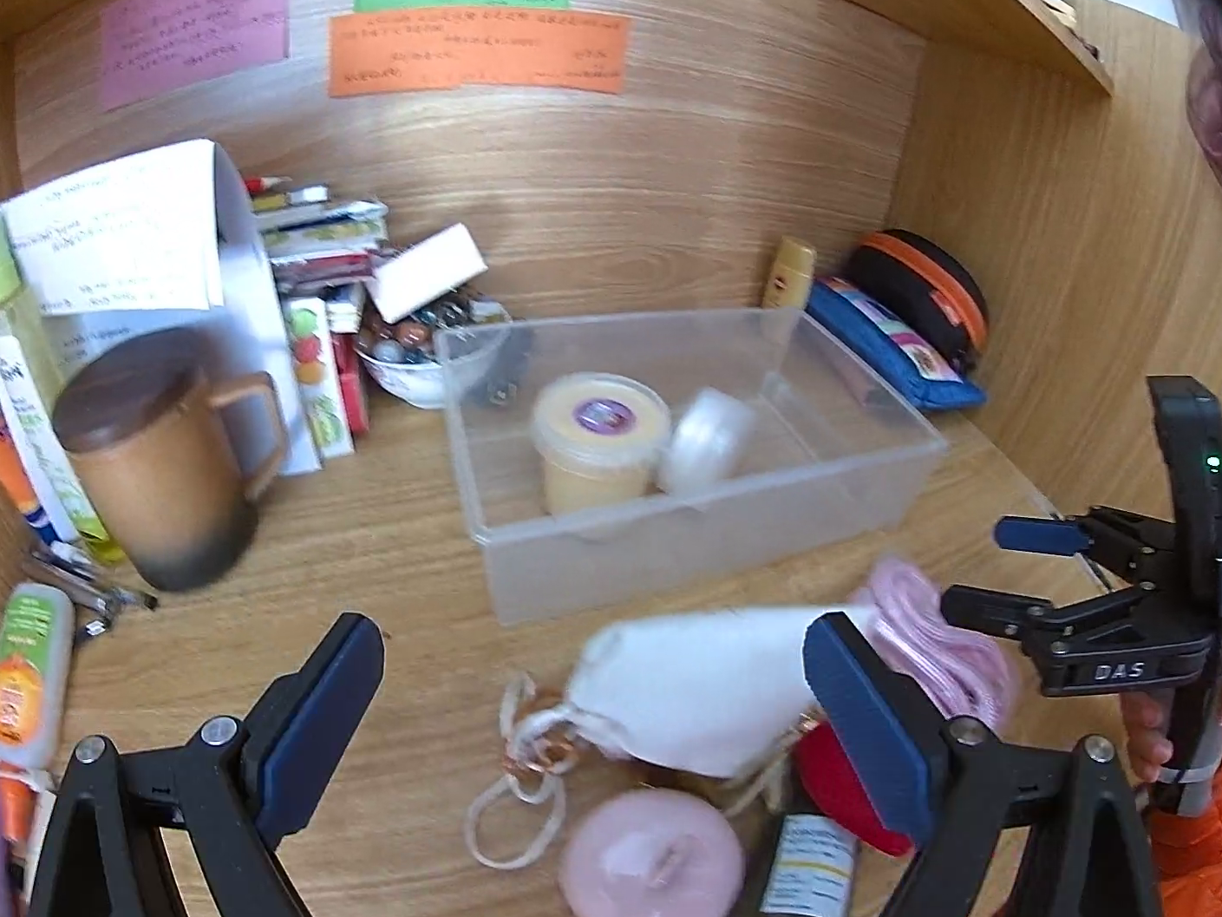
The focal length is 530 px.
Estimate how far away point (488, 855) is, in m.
0.160
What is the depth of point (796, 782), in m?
0.170
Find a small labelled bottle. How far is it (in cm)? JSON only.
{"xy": [785, 866], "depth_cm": 12.7}
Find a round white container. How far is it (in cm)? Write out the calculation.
Location: (602, 431)
Edge pixels: (538, 449), (671, 423)
Size in pixels = √((671 - 538)² + (449 - 423)²) = 136 px
Physical size ≈ 6.7 cm
Depth = focal length × physical size / size in pixels = 530 × 6.7 / 136 = 26.1 cm
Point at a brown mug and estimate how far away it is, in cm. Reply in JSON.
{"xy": [140, 428], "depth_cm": 16.3}
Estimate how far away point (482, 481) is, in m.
0.311
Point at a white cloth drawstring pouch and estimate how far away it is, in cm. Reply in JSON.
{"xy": [703, 694], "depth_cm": 14.0}
